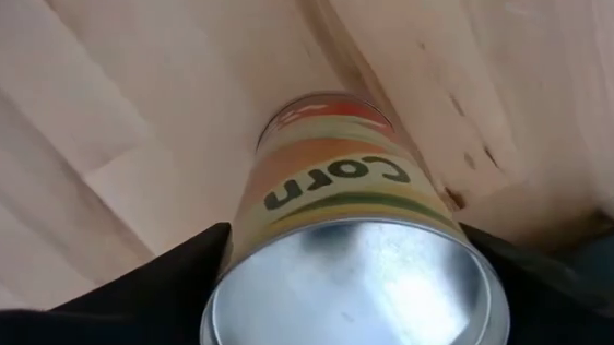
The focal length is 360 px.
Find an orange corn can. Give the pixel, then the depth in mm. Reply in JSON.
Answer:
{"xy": [339, 183], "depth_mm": 79}

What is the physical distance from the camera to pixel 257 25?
141mm

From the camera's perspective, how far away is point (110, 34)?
0.471 ft

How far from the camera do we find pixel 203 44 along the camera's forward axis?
145 mm

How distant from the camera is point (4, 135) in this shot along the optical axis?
0.535ft

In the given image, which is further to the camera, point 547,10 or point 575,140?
point 575,140

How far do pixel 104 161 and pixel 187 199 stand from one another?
0.042 meters

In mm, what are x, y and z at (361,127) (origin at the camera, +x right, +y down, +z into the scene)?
(17, -15, 114)

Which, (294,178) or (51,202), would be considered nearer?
(294,178)

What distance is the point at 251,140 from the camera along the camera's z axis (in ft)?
0.532

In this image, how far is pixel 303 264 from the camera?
7.8cm

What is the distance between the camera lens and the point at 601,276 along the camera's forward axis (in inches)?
6.57

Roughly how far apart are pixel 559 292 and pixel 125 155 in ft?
0.557

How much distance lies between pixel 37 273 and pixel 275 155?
180 mm

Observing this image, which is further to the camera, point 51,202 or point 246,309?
point 51,202

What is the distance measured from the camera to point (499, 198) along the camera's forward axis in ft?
0.571

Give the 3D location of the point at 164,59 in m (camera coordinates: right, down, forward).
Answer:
(-0.059, -0.047, 0.147)

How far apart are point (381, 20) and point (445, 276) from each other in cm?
10.4
